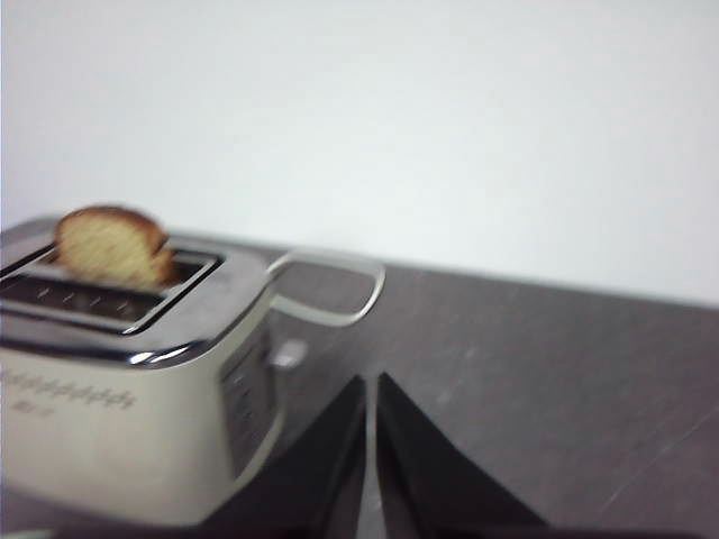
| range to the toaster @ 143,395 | 325 millimetres |
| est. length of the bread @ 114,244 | 101 millimetres |
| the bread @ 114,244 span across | 60 millimetres |
